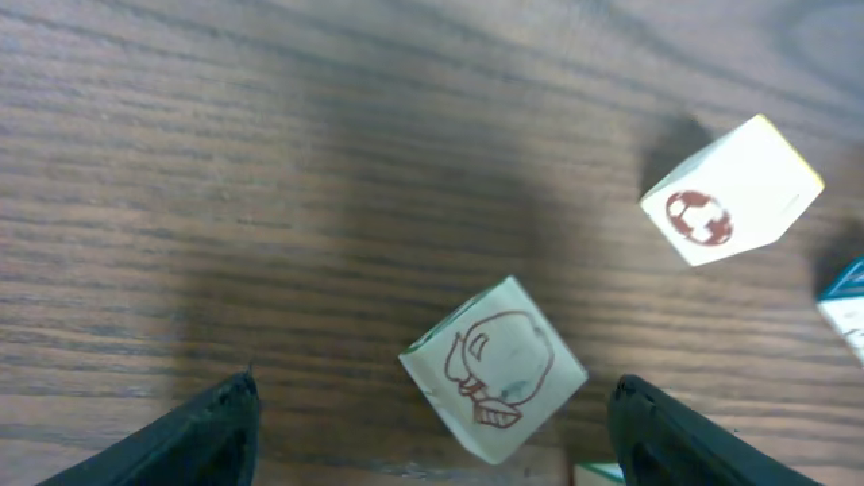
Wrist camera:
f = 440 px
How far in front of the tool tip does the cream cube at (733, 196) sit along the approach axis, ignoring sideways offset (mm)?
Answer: 50 mm
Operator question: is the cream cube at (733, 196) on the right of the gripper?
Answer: yes
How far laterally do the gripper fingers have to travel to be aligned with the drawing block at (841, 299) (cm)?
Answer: 14.2 cm right
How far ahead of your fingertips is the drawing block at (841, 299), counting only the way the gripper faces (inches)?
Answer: 2.2 in
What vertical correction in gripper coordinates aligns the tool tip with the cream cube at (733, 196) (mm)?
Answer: 29 mm up
